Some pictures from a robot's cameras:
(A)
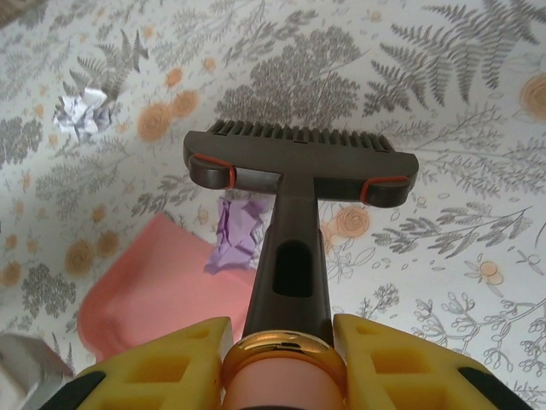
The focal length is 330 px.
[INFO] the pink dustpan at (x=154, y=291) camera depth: 0.326 meters
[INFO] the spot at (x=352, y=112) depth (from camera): 0.297 meters
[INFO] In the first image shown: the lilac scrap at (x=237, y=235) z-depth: 0.310 meters
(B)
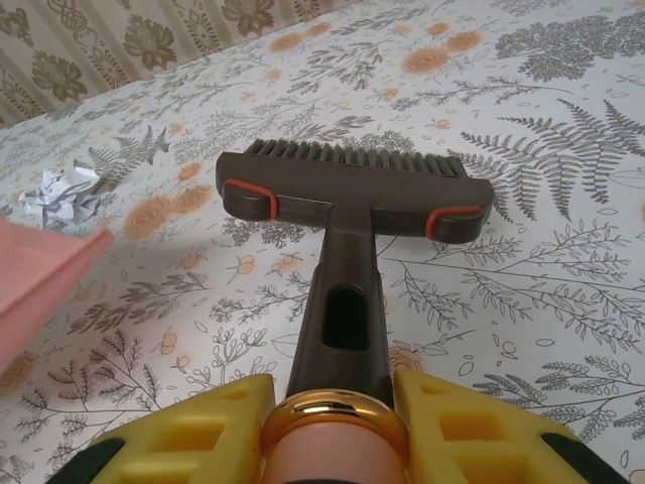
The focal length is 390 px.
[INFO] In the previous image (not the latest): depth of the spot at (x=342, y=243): 0.278 meters
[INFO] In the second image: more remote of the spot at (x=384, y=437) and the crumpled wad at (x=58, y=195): the crumpled wad at (x=58, y=195)
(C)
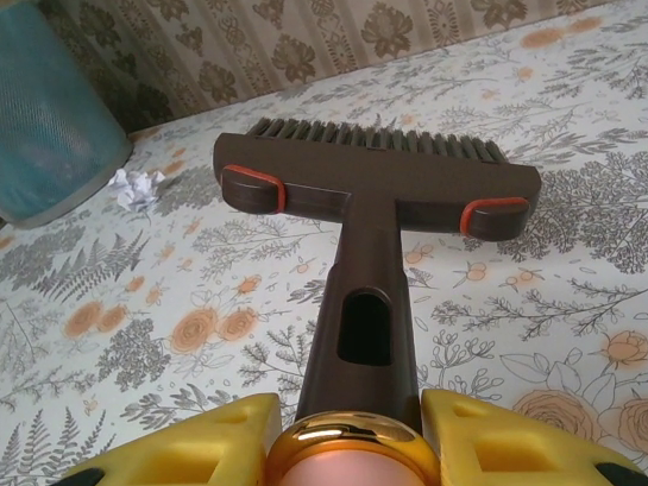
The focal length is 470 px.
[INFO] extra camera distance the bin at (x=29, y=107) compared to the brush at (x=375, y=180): 0.395 meters
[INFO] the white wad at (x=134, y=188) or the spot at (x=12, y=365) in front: the spot at (x=12, y=365)
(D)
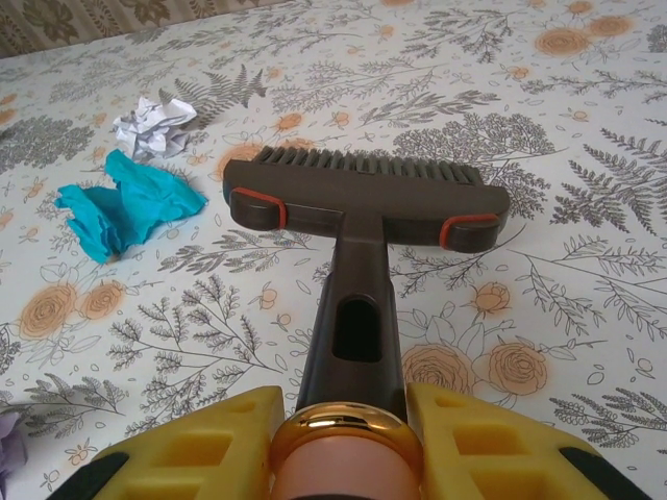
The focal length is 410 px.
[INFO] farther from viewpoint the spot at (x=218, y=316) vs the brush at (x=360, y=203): the spot at (x=218, y=316)
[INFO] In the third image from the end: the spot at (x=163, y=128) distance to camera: 0.413 meters
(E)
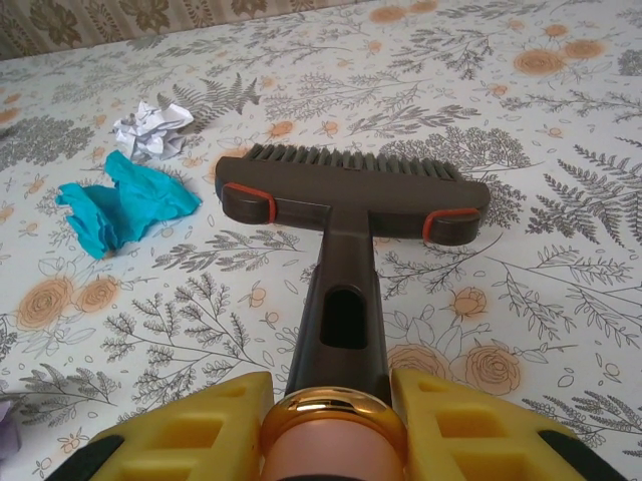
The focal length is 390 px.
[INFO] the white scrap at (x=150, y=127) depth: 0.335 meters
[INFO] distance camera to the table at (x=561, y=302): 0.216 meters
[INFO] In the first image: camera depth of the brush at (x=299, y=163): 0.183 meters
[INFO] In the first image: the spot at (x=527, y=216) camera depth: 0.238 meters
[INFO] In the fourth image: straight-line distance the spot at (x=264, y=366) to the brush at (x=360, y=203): 0.107 meters
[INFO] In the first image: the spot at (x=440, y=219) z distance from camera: 0.257 meters
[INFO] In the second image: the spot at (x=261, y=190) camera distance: 0.179 meters
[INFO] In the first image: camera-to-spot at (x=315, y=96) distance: 0.312 meters
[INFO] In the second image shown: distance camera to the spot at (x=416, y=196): 0.182 meters
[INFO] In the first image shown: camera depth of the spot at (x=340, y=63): 0.310 meters
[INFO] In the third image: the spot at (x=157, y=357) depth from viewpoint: 0.363 meters
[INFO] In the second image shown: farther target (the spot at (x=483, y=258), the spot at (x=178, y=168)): the spot at (x=178, y=168)
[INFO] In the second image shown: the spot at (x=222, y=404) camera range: 0.075 meters
